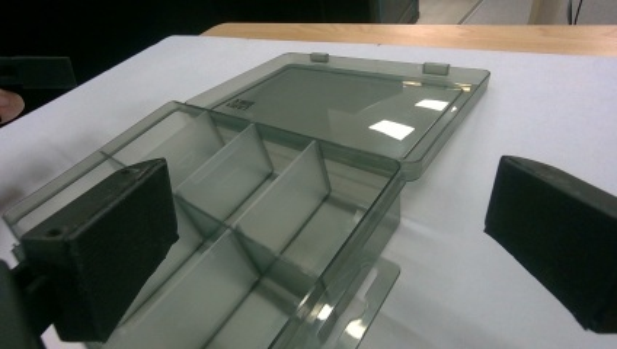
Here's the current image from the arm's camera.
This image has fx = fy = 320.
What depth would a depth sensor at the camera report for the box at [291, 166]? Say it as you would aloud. One hundred fifty-seven millimetres.
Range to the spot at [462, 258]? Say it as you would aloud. One hundred forty-seven millimetres.
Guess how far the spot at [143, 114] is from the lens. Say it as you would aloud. Three hundred forty-four millimetres.
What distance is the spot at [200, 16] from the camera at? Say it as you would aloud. Nine hundred fifty-seven millimetres.
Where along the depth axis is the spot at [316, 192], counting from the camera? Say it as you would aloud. One hundred eighty-one millimetres.
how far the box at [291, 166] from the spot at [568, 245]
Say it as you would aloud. One hundred thirteen millimetres.
